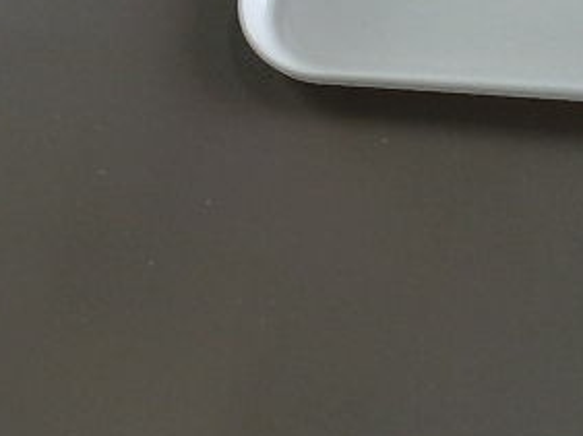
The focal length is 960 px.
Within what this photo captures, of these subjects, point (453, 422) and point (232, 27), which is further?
point (232, 27)

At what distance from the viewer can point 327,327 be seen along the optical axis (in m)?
0.31

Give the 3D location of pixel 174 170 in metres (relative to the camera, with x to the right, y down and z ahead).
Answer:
(-0.042, -0.017, 0.343)

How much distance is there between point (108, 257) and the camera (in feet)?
1.12

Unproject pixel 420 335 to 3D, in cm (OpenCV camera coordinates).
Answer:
(4.0, 3.6, 30.3)

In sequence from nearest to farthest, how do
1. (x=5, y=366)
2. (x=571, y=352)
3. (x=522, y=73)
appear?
(x=571, y=352)
(x=522, y=73)
(x=5, y=366)

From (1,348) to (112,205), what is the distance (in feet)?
0.21

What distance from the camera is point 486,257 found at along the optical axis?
0.30 meters

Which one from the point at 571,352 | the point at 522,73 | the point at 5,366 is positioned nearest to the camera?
the point at 571,352

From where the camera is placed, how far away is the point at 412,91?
32.7 centimetres

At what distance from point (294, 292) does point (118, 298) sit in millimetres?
64

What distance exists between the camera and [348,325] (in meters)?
0.31

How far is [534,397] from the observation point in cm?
28.9

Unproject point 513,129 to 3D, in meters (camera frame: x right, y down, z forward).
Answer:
(0.071, -0.029, 0.313)

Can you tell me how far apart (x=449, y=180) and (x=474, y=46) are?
0.05m

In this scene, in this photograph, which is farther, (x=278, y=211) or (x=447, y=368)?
(x=278, y=211)

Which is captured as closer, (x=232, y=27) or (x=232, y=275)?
(x=232, y=275)

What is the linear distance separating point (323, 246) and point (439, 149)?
0.163 ft

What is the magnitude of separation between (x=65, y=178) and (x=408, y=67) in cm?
13.3

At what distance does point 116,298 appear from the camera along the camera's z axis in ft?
1.10

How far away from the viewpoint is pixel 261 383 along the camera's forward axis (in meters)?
0.31

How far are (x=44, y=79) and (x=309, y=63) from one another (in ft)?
0.36

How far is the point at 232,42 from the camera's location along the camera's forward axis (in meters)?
0.35
